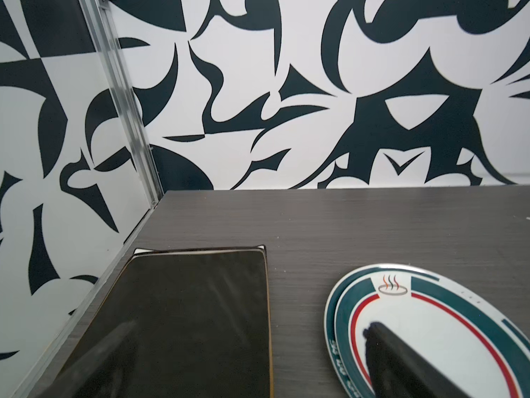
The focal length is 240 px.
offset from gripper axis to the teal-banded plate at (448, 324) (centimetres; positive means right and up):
+23.6, -15.6
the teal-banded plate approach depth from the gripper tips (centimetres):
12.4
